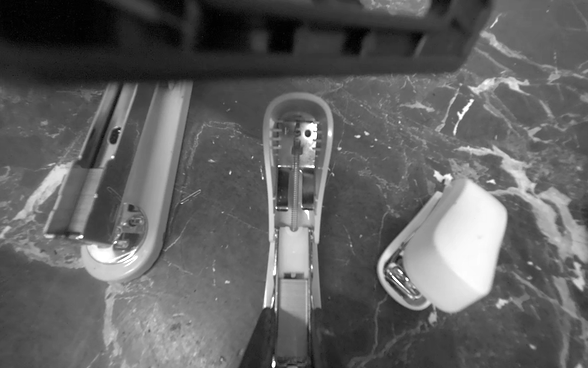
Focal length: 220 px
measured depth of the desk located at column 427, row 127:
14.5 cm
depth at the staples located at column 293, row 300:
8.8 cm
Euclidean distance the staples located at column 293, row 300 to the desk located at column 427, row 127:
12.8 cm
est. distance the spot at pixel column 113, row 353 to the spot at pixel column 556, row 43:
33.2 cm
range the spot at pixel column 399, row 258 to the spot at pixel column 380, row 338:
3.5 cm
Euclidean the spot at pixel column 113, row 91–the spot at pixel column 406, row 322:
18.2 cm
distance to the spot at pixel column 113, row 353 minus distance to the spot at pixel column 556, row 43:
-7.5 cm
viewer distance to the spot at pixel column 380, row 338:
10.4 cm
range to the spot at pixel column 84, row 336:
10.0 cm
